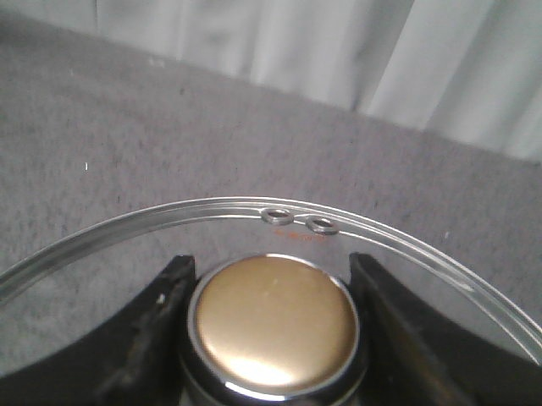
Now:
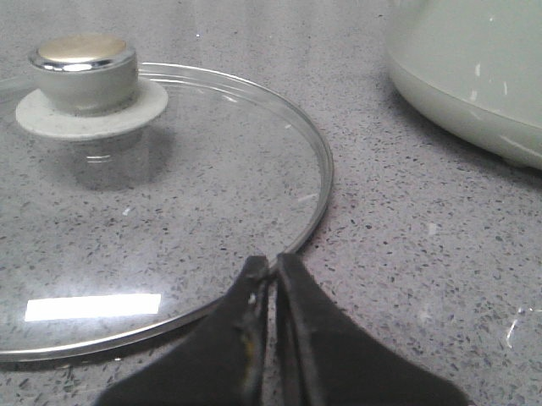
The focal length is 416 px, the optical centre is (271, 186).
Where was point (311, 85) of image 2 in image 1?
hidden
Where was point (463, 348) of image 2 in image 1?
out of view
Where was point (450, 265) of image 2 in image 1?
out of view
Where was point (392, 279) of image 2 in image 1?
out of view
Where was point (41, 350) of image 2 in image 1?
out of view
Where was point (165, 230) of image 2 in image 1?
out of view
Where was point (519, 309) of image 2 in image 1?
out of view
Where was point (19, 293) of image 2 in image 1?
out of view
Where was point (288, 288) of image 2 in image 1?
on the gripper
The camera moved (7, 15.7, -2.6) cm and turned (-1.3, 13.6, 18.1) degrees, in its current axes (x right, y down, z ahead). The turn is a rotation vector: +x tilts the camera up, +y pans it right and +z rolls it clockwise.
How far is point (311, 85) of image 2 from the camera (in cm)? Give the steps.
Same point in image 1: hidden, so can't triangulate
Estimated depth ≈ 34.1 cm
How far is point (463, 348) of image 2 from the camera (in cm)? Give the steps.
Same point in image 1: out of view, so can't triangulate
Estimated depth ≈ 15.2 cm
